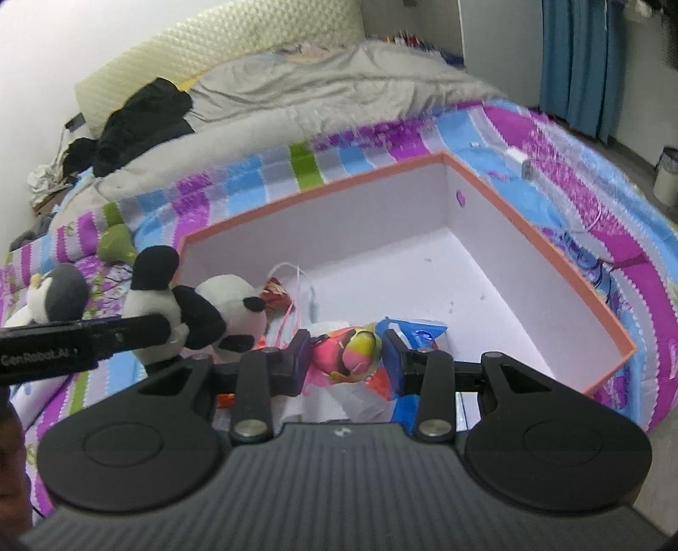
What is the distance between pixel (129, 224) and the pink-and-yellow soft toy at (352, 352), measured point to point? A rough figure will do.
71 centimeters
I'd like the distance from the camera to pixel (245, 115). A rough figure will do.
85 centimeters
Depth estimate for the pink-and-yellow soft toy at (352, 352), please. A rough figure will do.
13 centimeters
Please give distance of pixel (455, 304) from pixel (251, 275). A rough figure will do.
26 centimeters
